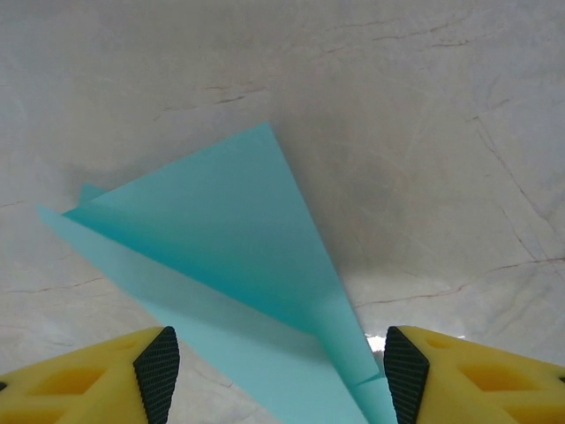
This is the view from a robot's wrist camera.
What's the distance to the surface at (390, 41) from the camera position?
Looks like 4.3 in.
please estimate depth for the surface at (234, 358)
Roughly 5.2 in from the viewpoint.
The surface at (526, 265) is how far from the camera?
4.7 in from the camera.
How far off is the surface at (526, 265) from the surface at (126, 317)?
It comes to 5.8 in.
